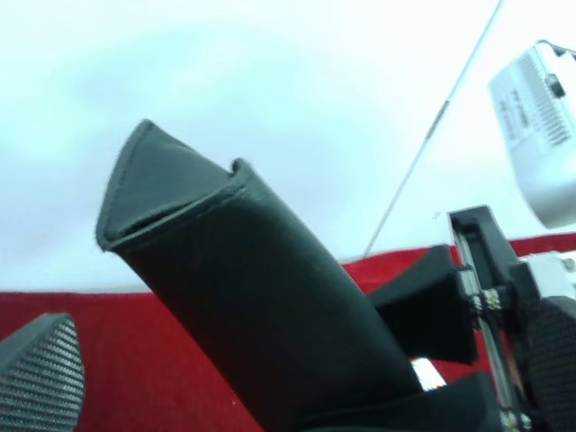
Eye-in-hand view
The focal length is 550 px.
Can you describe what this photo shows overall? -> A long, dark case with stitched edges lies diagonally across the middle of the view. To its right are some dark parts with metal pieces and a silvery device with rows of slots. Ridged gripper fingers show at the lower edges.
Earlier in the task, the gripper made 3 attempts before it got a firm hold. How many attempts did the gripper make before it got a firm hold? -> It made 3 attempts.
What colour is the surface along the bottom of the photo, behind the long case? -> Dark red
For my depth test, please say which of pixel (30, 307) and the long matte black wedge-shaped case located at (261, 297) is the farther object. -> pixel (30, 307)
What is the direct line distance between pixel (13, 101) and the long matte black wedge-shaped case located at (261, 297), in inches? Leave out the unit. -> 10.0
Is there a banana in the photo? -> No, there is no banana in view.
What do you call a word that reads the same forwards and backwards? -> It is called a palindrome.
